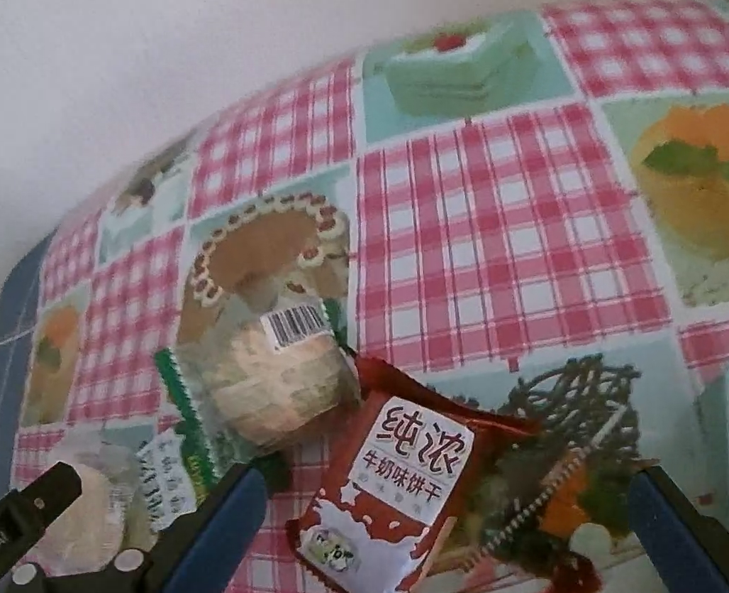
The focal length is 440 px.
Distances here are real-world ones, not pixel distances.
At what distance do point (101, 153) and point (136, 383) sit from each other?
0.939 ft

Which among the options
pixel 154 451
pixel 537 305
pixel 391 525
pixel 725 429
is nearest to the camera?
pixel 725 429

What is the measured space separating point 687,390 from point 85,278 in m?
0.410

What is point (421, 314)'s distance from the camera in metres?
0.172

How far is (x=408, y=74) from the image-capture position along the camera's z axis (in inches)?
9.26

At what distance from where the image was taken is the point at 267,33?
11.26 inches

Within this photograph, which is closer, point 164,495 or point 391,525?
point 391,525

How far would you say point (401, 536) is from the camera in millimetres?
112

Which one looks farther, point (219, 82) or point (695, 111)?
point (219, 82)

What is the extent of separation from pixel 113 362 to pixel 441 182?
0.235 meters

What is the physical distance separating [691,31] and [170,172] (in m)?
0.367

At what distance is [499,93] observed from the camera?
0.206 meters

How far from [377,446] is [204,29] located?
1.075 ft

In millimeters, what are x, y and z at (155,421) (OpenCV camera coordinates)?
(-118, 64, 215)

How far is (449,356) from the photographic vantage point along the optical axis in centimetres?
15.9

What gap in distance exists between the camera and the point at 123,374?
9.76 inches

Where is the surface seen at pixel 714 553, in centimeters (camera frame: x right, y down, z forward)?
(6.3, 4.7, 5.0)

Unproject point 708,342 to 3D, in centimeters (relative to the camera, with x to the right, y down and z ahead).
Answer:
(11.9, 1.4, 11.7)

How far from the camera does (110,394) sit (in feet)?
0.806

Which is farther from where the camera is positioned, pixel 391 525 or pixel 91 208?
pixel 91 208

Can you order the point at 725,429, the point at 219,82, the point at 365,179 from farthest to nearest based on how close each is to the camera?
the point at 219,82, the point at 365,179, the point at 725,429

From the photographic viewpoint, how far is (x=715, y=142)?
146mm

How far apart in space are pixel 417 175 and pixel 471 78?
0.071m
